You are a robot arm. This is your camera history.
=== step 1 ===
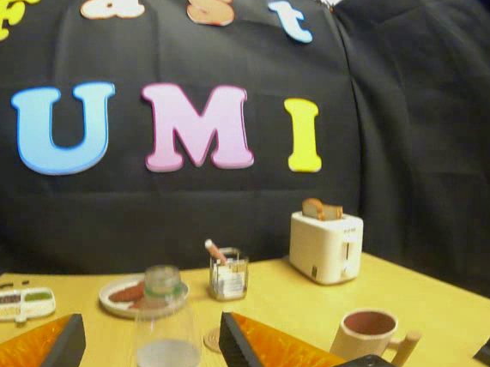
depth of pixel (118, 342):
0.366 m.
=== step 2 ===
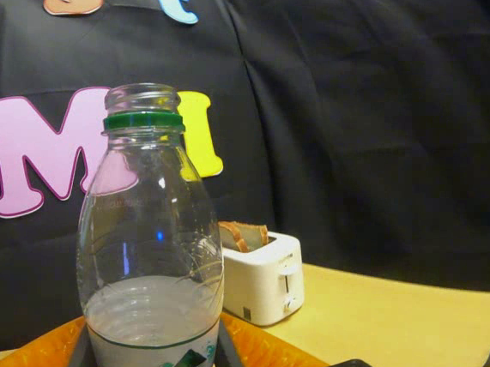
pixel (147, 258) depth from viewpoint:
0.091 m.
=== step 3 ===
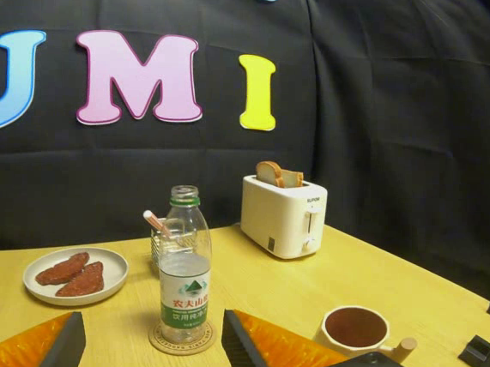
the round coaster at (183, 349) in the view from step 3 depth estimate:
0.295 m.
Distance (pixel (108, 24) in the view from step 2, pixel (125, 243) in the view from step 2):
0.877 m.
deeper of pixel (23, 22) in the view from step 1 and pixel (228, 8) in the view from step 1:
Pixel (228, 8) in the view from step 1.
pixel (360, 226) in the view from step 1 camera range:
0.643 m.
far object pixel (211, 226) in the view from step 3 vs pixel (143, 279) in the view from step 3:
Pixel (211, 226) in the view from step 3.
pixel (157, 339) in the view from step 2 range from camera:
0.090 m.
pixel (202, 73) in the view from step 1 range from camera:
0.867 m.
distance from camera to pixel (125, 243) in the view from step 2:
0.090 m.
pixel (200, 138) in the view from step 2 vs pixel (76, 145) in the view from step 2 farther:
Pixel (200, 138) in the view from step 2.
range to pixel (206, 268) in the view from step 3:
0.307 m.
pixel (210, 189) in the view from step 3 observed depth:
0.829 m.
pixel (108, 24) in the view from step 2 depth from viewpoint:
0.651 m.
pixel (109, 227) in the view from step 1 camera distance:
0.712 m.
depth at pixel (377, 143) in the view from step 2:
0.868 m.
